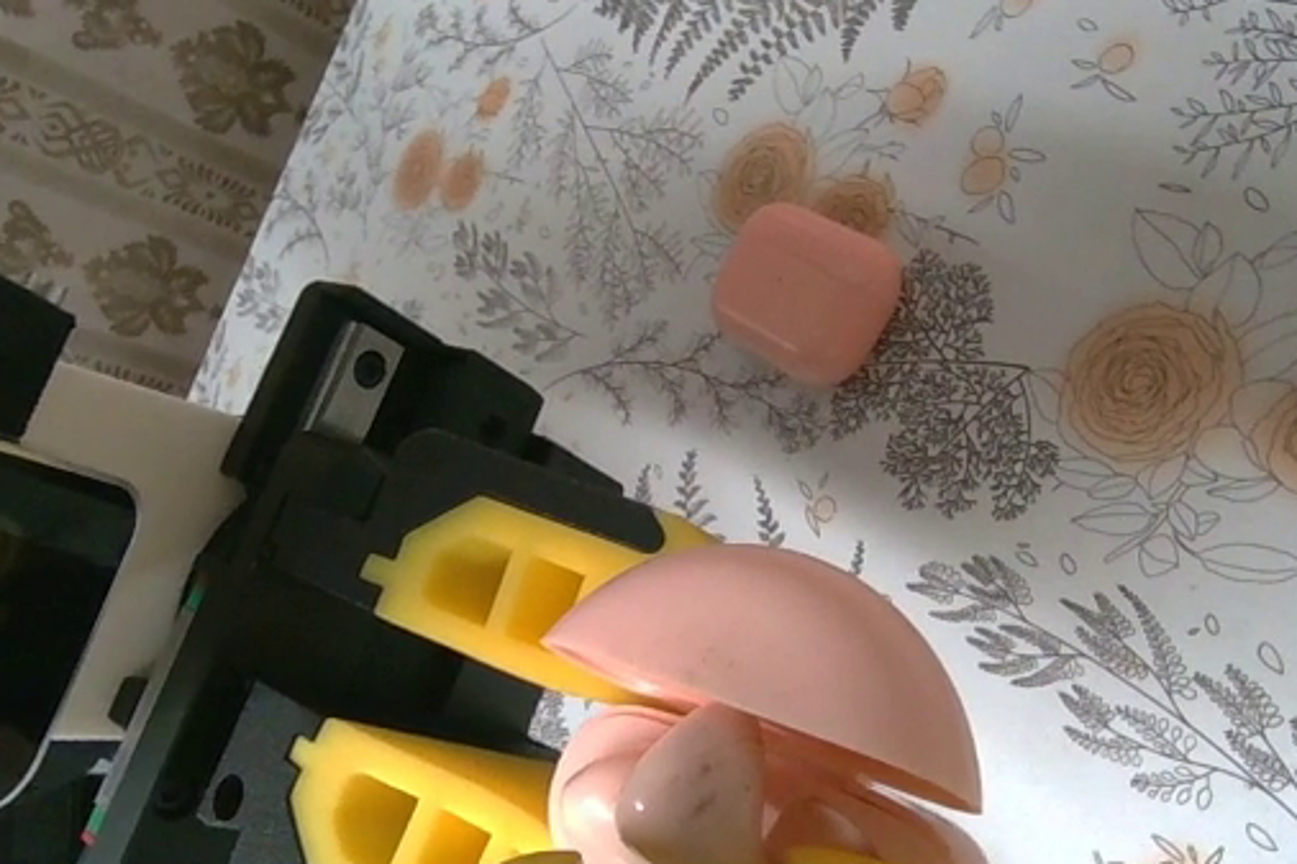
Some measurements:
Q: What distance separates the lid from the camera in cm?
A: Roughly 9.1 cm
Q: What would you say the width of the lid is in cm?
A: Roughly 1.6 cm
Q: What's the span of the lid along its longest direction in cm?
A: Roughly 3.6 cm
